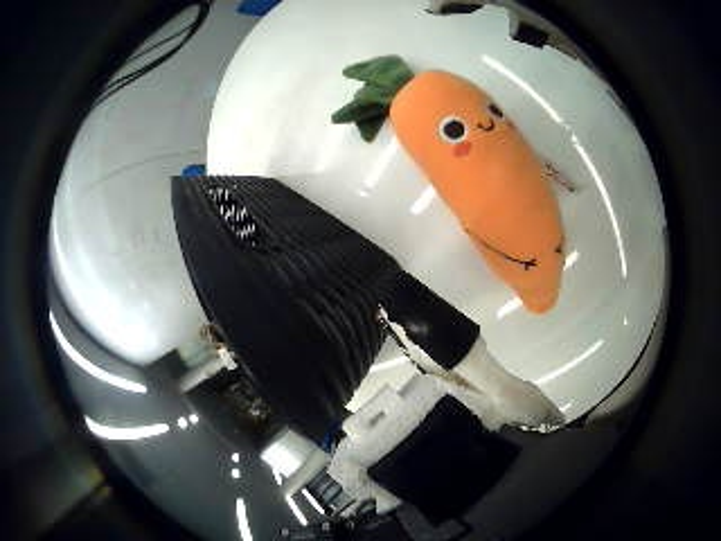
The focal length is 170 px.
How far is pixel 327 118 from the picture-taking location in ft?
0.442

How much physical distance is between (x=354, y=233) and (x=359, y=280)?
0.226ft

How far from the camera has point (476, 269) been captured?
0.379ft

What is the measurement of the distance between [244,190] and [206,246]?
0.334 feet

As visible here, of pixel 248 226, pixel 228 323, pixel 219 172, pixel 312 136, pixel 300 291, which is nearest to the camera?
pixel 228 323

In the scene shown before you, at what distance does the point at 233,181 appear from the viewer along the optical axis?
14.3cm

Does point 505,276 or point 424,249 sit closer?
point 505,276

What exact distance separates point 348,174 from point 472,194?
0.118 meters

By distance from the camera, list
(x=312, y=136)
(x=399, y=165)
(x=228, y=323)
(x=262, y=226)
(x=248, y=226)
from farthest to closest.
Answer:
1. (x=248, y=226)
2. (x=312, y=136)
3. (x=399, y=165)
4. (x=262, y=226)
5. (x=228, y=323)

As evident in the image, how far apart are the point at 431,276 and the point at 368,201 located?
8.6cm

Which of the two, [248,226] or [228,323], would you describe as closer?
[228,323]

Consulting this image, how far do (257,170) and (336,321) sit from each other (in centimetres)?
27.8

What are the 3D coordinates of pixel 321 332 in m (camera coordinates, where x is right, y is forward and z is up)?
(-0.014, 0.064, -0.026)

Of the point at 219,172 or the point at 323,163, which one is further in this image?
the point at 219,172

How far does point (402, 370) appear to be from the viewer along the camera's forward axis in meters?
0.201

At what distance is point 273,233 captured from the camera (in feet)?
0.327

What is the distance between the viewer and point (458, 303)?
0.133 metres

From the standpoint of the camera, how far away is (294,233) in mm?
110

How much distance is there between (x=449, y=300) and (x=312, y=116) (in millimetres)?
233

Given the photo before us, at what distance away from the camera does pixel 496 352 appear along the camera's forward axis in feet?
0.400

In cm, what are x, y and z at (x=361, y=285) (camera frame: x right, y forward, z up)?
(0.3, 10.1, -1.1)

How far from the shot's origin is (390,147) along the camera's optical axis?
11.8 centimetres

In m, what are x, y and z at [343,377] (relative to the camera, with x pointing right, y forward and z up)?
(-0.005, 0.061, -0.045)
